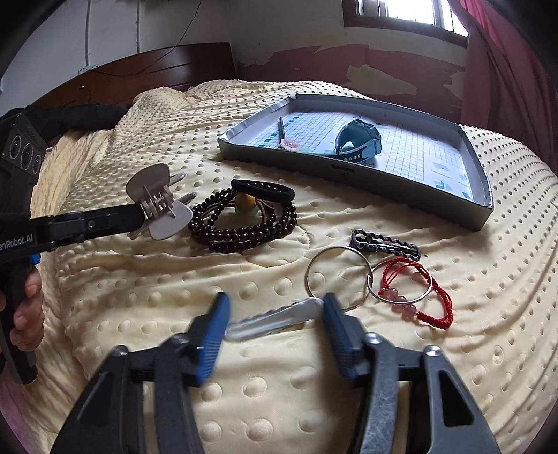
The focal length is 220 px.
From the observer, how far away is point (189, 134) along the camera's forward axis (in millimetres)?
335

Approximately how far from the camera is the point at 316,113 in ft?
1.148

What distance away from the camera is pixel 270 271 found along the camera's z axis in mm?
140

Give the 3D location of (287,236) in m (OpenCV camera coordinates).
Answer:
(0.009, -0.005, 0.162)

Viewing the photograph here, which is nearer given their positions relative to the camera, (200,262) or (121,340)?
(121,340)

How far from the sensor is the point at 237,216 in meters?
0.176

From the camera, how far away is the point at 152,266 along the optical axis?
0.497 ft

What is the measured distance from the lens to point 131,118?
52.7cm

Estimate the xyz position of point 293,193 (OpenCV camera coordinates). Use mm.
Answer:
(14, -39, 167)

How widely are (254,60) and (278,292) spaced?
1616 millimetres

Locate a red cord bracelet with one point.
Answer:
(445, 307)

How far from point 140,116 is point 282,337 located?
2.671 feet

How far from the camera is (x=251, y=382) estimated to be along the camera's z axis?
0.083 metres

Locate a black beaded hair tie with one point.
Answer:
(263, 188)

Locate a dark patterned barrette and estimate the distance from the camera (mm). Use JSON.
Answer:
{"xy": [386, 243], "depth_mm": 144}

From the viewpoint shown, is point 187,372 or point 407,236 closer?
point 187,372

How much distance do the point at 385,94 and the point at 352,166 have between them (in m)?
1.015

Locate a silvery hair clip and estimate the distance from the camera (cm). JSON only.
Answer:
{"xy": [275, 319], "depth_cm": 11.0}

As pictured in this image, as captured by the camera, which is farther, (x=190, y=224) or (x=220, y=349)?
(x=190, y=224)

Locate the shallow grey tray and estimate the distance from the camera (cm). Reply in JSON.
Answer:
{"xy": [314, 164], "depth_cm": 20.4}

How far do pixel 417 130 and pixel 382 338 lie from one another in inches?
14.86

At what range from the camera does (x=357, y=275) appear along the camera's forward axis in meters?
0.131

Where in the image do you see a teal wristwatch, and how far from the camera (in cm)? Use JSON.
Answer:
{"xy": [359, 139], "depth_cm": 22.4}
